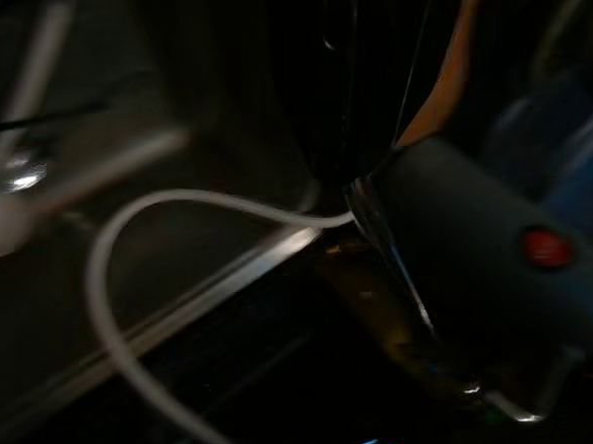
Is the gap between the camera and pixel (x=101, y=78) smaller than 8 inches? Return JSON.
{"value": false}
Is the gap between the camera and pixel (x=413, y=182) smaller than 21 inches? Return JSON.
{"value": true}
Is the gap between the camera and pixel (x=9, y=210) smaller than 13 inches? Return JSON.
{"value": false}
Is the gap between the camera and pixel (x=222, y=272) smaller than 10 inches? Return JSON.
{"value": false}
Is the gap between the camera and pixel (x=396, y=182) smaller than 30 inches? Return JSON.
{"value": true}
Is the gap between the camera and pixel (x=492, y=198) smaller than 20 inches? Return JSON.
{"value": true}
